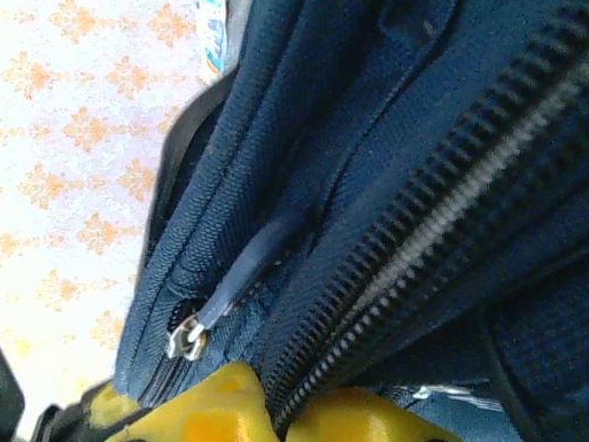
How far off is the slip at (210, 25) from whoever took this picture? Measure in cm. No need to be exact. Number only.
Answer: 53
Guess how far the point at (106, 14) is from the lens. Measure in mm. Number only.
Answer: 592
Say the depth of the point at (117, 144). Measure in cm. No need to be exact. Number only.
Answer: 62
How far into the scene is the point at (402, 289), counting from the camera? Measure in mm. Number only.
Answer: 61
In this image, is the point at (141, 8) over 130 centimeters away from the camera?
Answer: No.
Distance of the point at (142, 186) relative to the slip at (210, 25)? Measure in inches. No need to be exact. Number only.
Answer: 10
